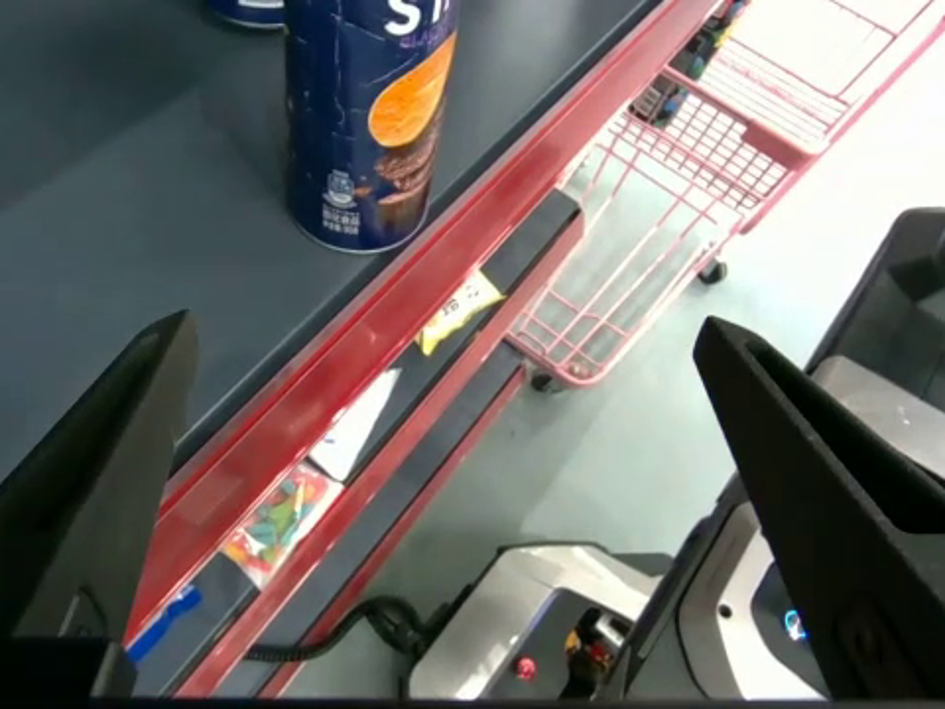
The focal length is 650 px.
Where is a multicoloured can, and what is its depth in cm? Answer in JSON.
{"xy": [371, 48], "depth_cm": 20.4}
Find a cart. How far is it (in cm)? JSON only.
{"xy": [650, 203], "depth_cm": 165.3}
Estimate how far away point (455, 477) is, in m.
1.25
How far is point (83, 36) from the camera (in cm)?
34.3
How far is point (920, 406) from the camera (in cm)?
42.0
